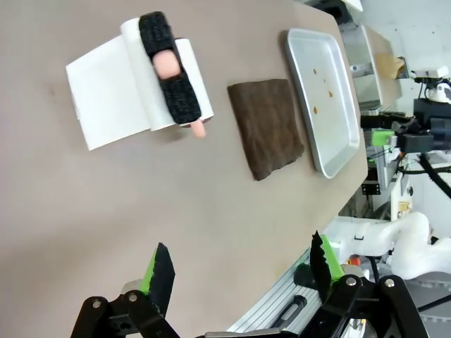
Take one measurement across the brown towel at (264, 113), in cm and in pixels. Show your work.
Real size: about 16.2 cm
Endpoints: (256, 82), (280, 167)
Size in pixels = sqrt((280 - 256)^2 + (167 - 82)^2) = 88 px
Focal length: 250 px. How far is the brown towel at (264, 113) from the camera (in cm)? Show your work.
Distance from the camera = focal length * real size / size in pixels = 250 * 16.2 / 88 = 46.0 cm
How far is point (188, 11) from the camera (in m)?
0.331
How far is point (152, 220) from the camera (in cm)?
30.7
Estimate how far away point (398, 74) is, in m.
1.633
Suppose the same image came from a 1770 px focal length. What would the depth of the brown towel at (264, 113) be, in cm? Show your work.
Distance from the camera = focal length * real size / size in pixels = 1770 * 16.2 / 88 = 325.8 cm
